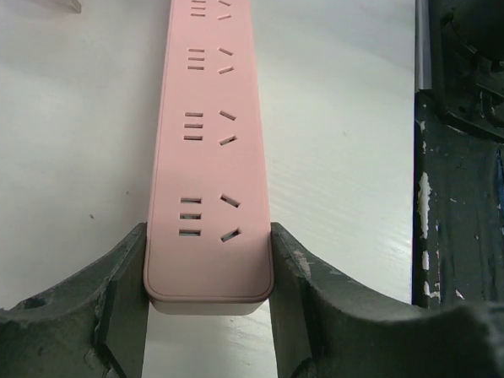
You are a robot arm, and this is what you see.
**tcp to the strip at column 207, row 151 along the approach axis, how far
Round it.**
0.02 m

